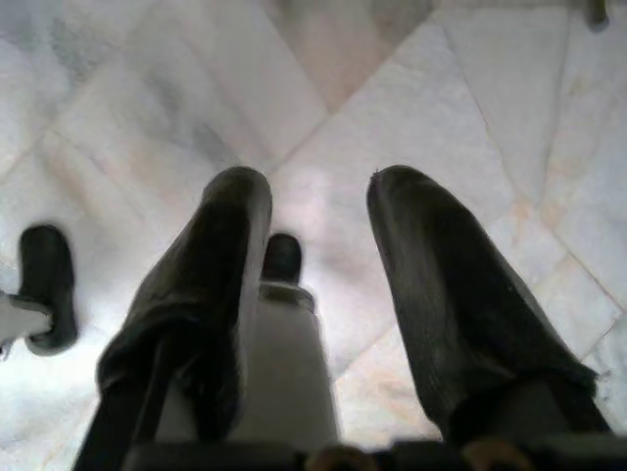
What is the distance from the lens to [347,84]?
0.622 meters

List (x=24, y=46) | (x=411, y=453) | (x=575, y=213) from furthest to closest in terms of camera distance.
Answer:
1. (x=575, y=213)
2. (x=24, y=46)
3. (x=411, y=453)

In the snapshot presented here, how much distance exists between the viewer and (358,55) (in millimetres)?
619

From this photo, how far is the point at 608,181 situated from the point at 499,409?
775mm

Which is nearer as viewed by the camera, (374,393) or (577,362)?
(577,362)

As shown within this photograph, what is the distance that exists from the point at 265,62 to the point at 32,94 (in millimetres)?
348

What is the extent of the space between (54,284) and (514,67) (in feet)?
2.583

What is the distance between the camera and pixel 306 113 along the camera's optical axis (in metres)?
0.622

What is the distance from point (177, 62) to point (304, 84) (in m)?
0.194

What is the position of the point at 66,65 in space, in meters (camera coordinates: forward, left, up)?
(0.585, 0.365, 0.245)

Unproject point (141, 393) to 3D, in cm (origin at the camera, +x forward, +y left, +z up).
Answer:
(7.1, 3.1, -2.9)

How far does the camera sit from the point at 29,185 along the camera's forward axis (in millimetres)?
600

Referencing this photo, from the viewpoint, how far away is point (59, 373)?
628mm

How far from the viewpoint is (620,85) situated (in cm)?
65.7

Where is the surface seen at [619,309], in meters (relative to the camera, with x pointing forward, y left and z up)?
(0.704, -0.553, -0.142)

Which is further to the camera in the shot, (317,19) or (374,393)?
(374,393)

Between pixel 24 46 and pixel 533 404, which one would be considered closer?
pixel 533 404

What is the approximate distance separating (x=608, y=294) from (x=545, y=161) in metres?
0.271

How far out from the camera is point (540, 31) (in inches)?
25.04

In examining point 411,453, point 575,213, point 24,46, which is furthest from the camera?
point 575,213

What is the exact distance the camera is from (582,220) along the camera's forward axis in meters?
0.681

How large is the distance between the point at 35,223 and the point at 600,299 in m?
0.955

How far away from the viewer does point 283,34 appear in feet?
1.989
